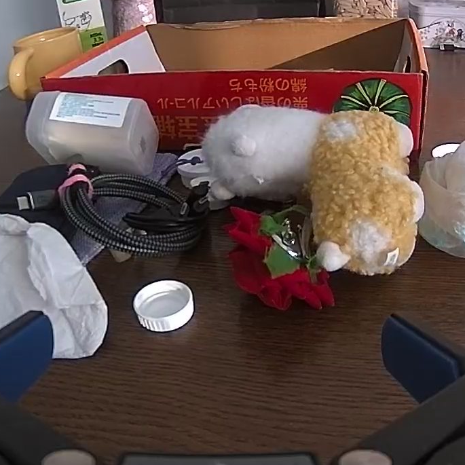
Query: Is the width of the white bottle cap at (163, 305) greater than 0.05 meters? Answer yes or no.
Result: No
Query: For reaching the white bottle cap at (163, 305), does the red cardboard box at (378, 79) go up or down in the picture?
Result: Down
Query: Answer farther or closer: relative to the camera, which way must the white bottle cap at (163, 305) move to reach the yellow mug?
Result: Farther
Query: If someone slid the white bottle cap at (163, 305) over to the yellow mug, would it travel up or down in the frame?
Result: Up
Query: In this wrist-camera image, is the red cardboard box at (378, 79) closer to the camera than the yellow mug or farther from it?
Result: Closer
Query: From the camera's view, to reach the yellow mug, which way must the white bottle cap at (163, 305) travel horizontally?
Result: Left
Query: In the photo, does the red cardboard box at (378, 79) lie right or left of the yellow mug?
Result: Right
